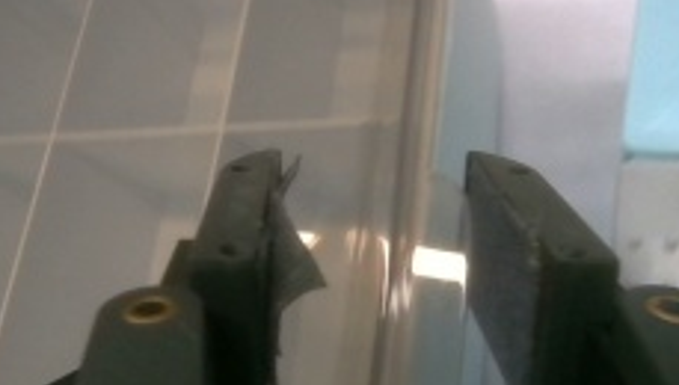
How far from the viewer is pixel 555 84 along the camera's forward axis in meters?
0.19

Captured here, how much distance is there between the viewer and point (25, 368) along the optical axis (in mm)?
172

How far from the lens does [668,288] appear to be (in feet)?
0.25

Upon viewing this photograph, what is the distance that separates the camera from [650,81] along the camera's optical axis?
3.76 inches

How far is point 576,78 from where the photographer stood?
184mm

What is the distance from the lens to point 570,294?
0.07 metres

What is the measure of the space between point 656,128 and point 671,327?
1.46 inches

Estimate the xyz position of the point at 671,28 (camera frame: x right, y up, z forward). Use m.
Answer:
(0.049, 0.025, 0.097)

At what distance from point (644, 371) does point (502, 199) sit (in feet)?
0.09

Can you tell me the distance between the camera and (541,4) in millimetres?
196

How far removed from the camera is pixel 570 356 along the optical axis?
0.07m

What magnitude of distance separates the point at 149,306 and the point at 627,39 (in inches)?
6.31

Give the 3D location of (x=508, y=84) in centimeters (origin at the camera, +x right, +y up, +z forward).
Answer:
(5.0, 3.2, 19.2)

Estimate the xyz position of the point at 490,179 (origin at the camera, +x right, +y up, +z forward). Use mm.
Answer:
(21, 2, 91)

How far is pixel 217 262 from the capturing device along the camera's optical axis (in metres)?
0.07
